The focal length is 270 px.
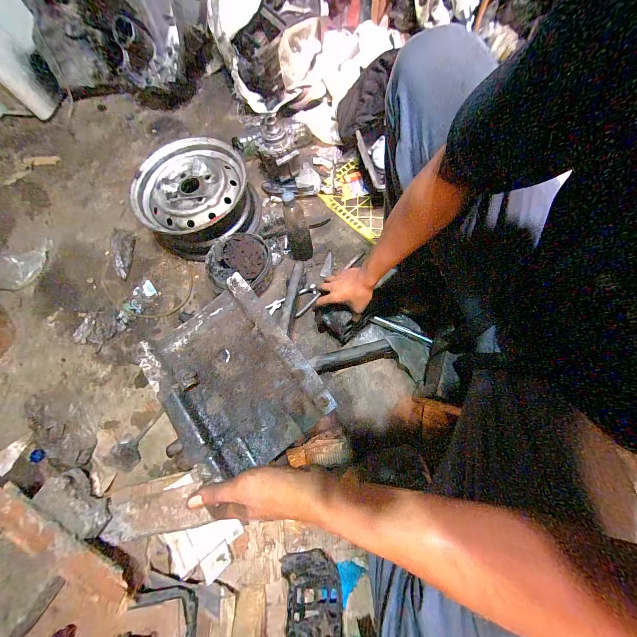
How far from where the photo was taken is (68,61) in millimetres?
918

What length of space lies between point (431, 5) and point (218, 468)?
1382 mm

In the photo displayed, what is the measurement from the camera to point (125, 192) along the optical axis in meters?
0.953

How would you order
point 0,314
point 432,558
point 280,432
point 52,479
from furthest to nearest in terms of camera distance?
point 0,314, point 52,479, point 280,432, point 432,558

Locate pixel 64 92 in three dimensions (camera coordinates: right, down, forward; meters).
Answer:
(-0.942, -0.839, 1.005)

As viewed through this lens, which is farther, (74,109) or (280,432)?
(74,109)

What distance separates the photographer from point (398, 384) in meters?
0.713

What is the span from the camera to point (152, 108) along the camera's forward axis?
40.43 inches

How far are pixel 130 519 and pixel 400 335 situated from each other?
793mm

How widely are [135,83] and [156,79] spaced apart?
0.260 feet

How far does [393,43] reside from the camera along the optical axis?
80.0cm

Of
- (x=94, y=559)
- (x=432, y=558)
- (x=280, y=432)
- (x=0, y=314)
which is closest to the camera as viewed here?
(x=432, y=558)

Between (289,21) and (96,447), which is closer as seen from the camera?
(96,447)

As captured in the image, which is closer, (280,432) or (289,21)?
(280,432)

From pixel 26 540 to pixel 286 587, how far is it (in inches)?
21.29

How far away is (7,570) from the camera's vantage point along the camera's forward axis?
56.9cm

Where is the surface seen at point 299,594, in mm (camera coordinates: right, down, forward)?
(-41, 588, 579)

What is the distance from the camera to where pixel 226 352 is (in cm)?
37.2

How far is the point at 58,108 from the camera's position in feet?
3.400

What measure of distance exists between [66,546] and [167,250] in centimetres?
77.3

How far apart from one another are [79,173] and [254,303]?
43.57 inches

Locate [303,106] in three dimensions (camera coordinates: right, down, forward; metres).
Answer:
(-0.052, -0.743, 0.950)

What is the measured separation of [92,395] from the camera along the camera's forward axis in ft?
2.478
